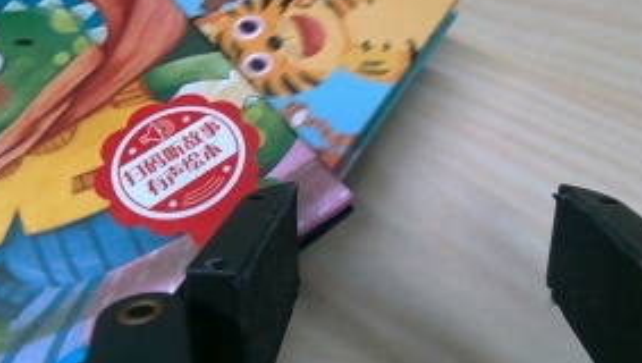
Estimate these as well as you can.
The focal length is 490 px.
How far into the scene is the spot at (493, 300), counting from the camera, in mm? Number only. 132
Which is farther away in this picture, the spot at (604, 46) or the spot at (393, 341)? spot at (604, 46)
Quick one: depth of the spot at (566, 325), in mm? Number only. 126
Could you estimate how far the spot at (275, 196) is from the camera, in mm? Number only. 89
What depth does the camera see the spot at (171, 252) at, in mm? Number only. 96
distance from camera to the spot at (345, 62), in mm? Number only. 139
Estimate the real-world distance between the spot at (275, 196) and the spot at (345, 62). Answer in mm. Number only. 64
